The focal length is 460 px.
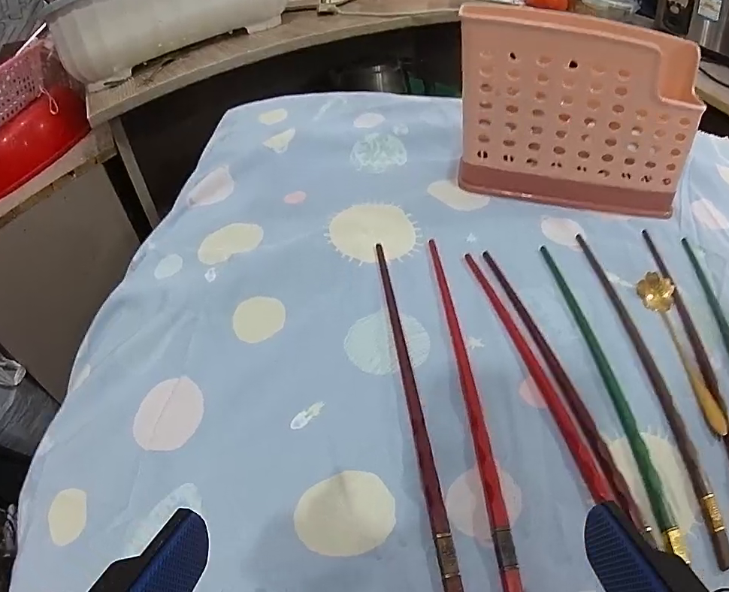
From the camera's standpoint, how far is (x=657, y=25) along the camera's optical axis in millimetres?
783

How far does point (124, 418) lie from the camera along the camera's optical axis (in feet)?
0.775

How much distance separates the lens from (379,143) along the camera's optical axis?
16.48 inches

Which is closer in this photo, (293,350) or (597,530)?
(597,530)

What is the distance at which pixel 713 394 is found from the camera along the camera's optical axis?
20.8 cm

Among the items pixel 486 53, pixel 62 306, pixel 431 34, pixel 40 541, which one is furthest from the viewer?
pixel 431 34

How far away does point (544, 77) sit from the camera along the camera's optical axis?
0.281 m

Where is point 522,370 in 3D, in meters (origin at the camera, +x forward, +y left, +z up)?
(0.237, -0.085, -0.039)

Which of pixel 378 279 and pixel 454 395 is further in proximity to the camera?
pixel 378 279

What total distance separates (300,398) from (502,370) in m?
0.109

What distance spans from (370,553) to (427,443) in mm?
60

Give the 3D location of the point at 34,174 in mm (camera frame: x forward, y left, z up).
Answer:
(600, 538, 223)

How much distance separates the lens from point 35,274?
61.6 cm

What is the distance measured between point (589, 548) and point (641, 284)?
22.4 centimetres

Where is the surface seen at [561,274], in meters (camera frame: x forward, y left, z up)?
(0.283, -0.127, 0.017)

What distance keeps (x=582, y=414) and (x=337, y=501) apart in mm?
130

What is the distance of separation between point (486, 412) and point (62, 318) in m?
0.754

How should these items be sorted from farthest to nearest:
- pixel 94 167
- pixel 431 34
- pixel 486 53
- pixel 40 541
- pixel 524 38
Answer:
pixel 431 34 > pixel 94 167 > pixel 486 53 > pixel 524 38 > pixel 40 541

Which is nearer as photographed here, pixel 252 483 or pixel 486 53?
pixel 252 483

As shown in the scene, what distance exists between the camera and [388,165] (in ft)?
1.288

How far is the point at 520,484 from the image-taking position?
7.57 inches

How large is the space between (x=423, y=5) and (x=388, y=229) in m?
0.660

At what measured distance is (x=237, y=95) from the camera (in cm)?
81.0
